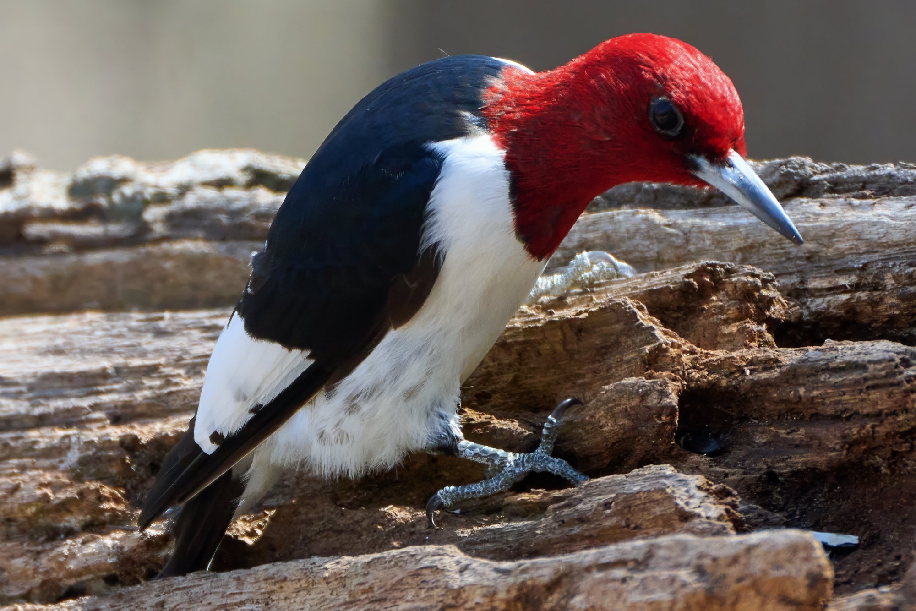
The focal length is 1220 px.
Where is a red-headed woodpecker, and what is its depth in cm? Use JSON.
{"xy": [432, 263], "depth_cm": 27.7}
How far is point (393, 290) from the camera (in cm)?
28.2
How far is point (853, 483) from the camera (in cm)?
26.2
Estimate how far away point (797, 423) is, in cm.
27.1
